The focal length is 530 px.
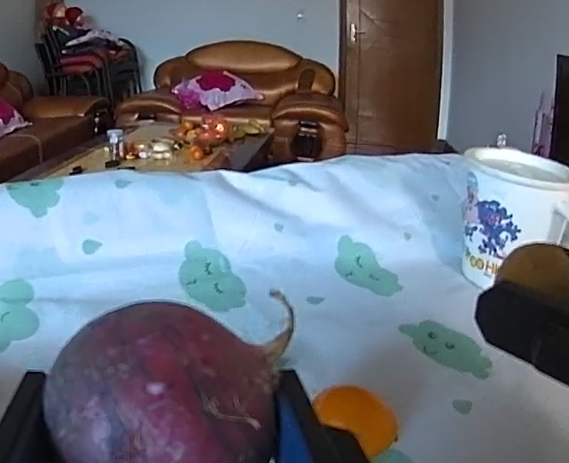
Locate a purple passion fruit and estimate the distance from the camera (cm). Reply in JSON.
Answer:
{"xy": [167, 420], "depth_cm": 8.4}

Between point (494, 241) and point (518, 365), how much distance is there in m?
0.108

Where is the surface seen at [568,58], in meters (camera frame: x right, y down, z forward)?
(1.112, -0.638, 1.704)

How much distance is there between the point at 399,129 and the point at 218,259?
4187 millimetres

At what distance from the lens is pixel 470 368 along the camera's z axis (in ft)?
0.949

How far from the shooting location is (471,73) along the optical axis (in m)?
3.670

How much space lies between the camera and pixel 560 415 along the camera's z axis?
251mm

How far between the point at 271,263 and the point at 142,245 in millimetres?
96

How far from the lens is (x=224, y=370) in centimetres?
9.6

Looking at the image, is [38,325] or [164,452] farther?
[38,325]

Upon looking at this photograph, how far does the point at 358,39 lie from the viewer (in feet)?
13.467

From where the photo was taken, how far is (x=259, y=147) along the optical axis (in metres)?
2.218

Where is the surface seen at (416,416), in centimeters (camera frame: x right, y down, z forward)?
(7.1, 9.1, 24.9)

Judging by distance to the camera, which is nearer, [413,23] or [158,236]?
[158,236]

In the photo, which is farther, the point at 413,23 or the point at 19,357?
the point at 413,23

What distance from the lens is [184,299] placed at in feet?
1.125

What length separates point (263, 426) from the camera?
0.097m

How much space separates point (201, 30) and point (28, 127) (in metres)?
1.874
